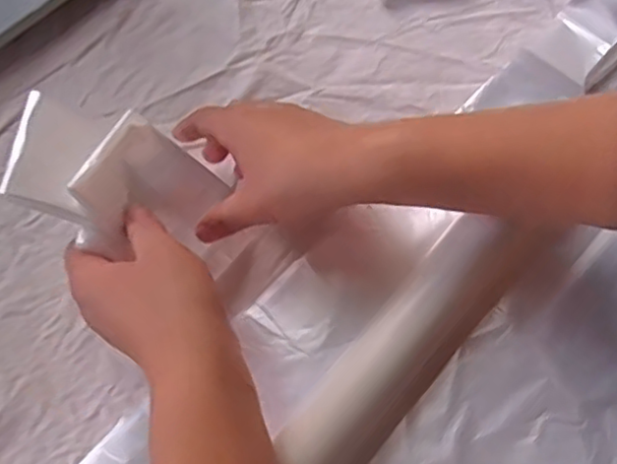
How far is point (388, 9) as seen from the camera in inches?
18.03

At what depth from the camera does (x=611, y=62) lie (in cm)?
41.2

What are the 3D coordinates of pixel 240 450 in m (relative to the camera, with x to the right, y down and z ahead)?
(-0.028, 0.096, 0.290)

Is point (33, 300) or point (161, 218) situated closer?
point (161, 218)

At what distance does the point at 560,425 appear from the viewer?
34.0 centimetres

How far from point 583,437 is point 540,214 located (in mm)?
137

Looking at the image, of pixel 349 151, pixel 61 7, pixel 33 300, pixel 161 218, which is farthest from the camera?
pixel 61 7

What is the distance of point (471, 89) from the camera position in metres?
0.424

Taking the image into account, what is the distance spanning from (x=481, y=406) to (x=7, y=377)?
11.20 inches

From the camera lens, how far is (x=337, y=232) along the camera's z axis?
0.400 meters

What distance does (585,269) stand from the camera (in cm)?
35.4

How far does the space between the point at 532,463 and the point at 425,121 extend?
0.655ft

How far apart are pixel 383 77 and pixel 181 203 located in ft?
0.528

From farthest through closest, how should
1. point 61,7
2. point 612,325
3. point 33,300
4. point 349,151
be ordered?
point 61,7 > point 33,300 > point 612,325 > point 349,151

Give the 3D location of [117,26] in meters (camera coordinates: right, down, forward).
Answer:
(-0.133, -0.150, 0.498)

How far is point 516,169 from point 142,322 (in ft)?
0.629

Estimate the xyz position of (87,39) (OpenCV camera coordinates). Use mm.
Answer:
(-154, -139, 500)

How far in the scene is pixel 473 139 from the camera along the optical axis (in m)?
0.290

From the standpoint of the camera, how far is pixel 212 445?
28.7 cm

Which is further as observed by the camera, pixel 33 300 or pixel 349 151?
pixel 33 300

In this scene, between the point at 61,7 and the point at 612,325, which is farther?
the point at 61,7

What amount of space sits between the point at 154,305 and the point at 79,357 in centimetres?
12.4

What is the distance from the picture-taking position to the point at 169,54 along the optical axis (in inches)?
18.93
